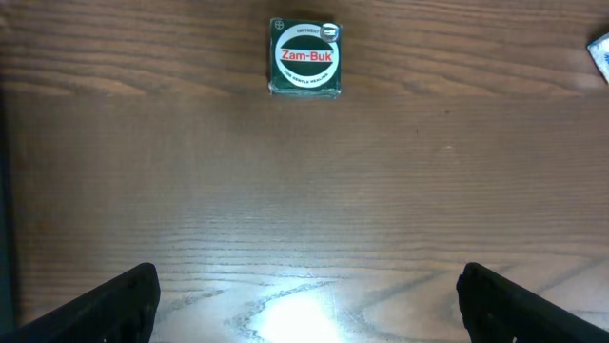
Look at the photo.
depth from camera for the surface at (x=186, y=292)
Report lengths in m. It's about 0.287m away.
what is distance of the surface at (x=462, y=65) to the camera
Report lengths in m. It's roughly 0.313m from the lens.
Distance from camera: which is greater, the surface at (x=467, y=307) or the surface at (x=218, y=239)? It's the surface at (x=218, y=239).
